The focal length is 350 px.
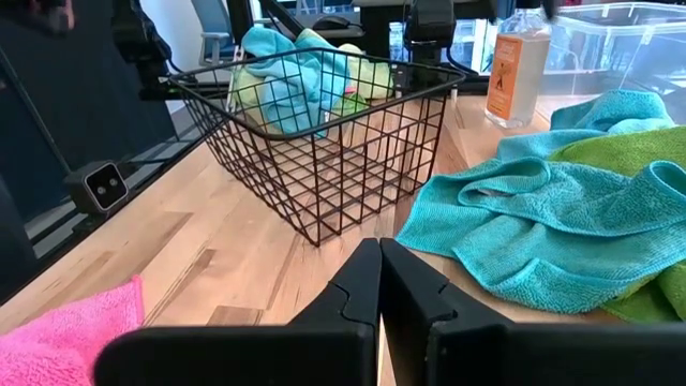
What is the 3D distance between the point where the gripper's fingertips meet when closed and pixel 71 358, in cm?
23.7

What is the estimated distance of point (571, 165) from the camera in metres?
0.34

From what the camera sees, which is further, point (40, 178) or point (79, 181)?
point (40, 178)

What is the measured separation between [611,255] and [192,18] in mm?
3737

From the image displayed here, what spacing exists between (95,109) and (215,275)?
99.24 inches

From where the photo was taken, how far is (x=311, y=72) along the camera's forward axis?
54.2cm

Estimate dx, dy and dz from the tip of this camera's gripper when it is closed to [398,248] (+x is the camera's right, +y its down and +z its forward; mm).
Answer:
(3, -3, -13)

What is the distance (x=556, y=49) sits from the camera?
1.506 ft

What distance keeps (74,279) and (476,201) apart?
38.4 cm

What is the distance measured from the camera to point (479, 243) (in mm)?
298

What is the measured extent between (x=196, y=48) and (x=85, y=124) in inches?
58.55

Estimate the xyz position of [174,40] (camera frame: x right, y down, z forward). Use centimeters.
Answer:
(-155.1, -134.8, 304.3)

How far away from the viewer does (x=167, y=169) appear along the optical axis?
489mm

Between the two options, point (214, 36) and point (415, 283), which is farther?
point (214, 36)

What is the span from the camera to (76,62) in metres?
2.06

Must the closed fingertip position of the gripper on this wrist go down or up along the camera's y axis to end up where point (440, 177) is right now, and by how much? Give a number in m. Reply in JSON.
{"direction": "up", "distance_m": 0.035}

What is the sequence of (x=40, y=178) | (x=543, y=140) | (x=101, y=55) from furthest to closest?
(x=101, y=55)
(x=40, y=178)
(x=543, y=140)

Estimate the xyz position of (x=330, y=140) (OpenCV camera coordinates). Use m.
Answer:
(-0.029, -0.079, 0.530)

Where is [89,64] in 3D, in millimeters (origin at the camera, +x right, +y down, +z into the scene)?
(-1621, -796, 2140)

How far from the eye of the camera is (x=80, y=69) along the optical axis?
6.873 ft

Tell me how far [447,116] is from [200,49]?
3.41 m

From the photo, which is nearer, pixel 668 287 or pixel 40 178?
pixel 668 287

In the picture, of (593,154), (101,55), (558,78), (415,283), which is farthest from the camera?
(101,55)

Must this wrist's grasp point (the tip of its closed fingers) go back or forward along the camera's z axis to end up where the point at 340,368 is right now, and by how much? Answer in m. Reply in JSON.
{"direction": "back", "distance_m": 0.074}

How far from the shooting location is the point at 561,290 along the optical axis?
253 mm

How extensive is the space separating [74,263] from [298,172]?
0.830ft

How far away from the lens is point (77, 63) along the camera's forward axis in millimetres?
2070
